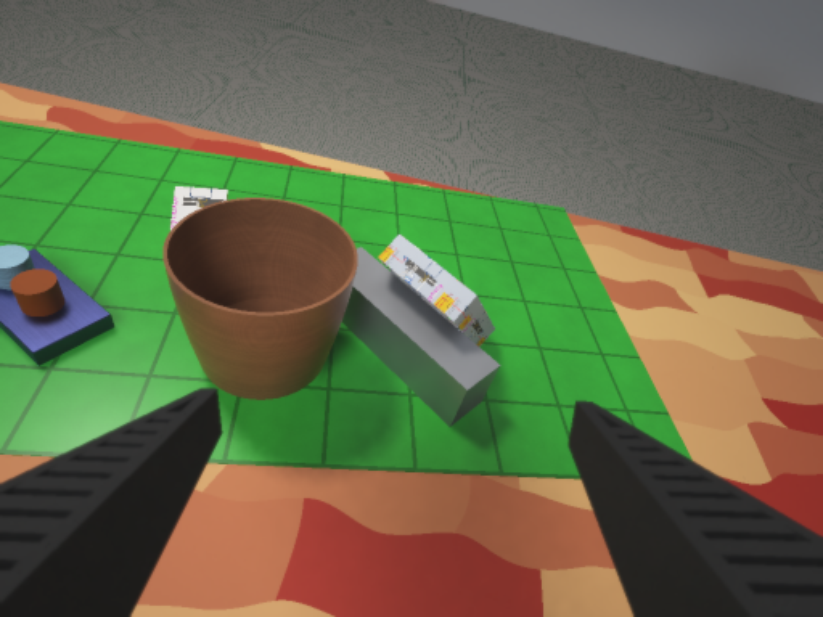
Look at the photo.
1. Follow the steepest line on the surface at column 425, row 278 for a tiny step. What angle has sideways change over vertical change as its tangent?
50 deg
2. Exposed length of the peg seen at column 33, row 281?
0.7 inches
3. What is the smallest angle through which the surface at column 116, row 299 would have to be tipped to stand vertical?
90 deg
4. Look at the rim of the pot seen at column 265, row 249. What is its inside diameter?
4.0 inches
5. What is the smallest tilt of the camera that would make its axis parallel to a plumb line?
47 deg
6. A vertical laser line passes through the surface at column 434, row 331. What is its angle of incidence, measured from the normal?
0 deg
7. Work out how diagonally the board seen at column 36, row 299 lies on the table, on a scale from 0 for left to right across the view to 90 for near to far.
36 deg
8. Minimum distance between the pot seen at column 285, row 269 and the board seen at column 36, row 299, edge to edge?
2.1 inches
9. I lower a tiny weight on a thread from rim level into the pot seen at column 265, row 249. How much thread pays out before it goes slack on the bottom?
3.1 inches
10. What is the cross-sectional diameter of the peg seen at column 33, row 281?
0.9 inches
